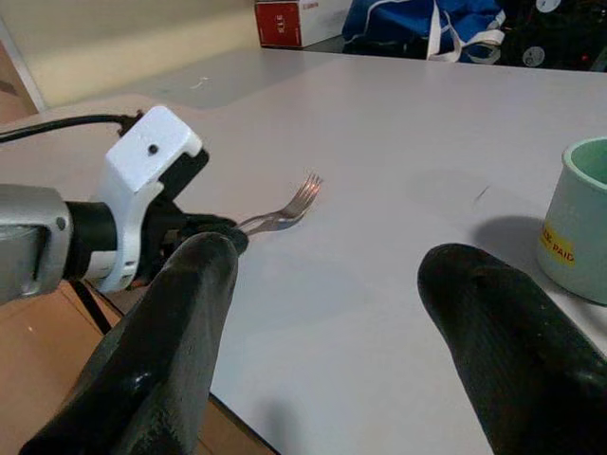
camera-to-mug located at (581, 220) distance = 215 mm.
the fork located at (285, 210) distance from lens = 346 mm.
camera range to point (162, 191) = 223 mm.
nearer the camera, point (310, 192) or point (497, 228) = Point (497, 228).
point (414, 27) camera distance = 760 mm.
